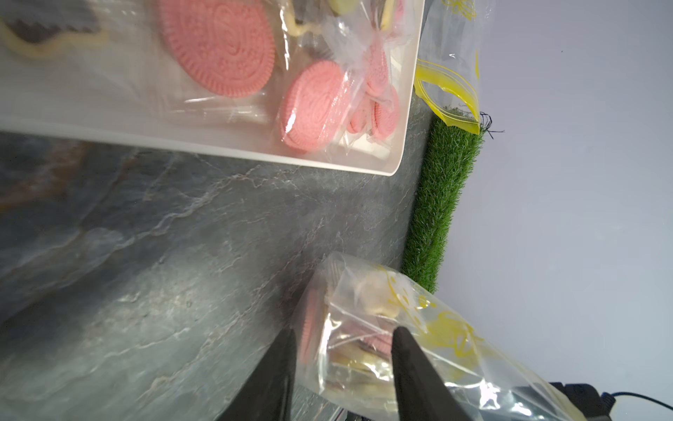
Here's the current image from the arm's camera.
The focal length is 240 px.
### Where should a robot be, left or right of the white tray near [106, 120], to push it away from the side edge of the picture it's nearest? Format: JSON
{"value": "left"}

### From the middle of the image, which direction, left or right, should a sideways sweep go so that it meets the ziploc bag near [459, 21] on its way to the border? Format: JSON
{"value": "right"}

